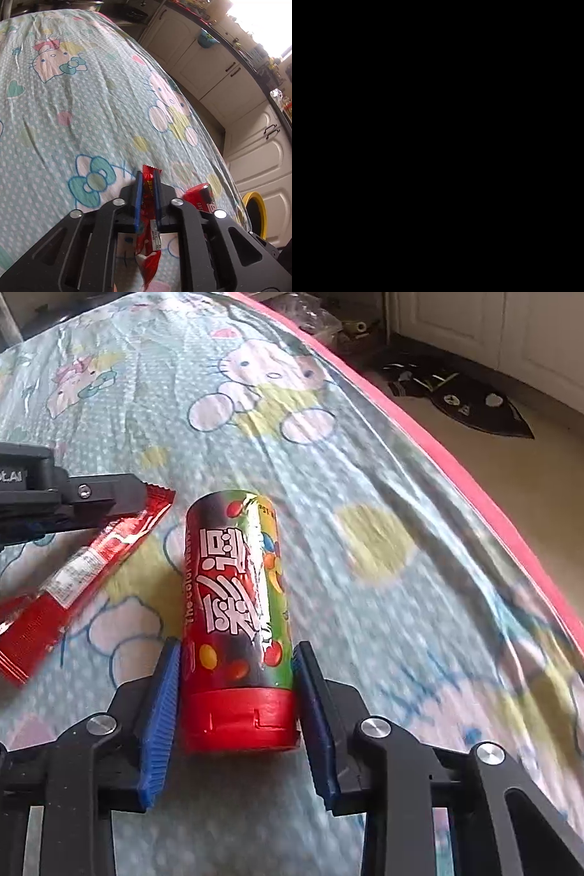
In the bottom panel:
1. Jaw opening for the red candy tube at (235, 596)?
Maybe 0.032 m.
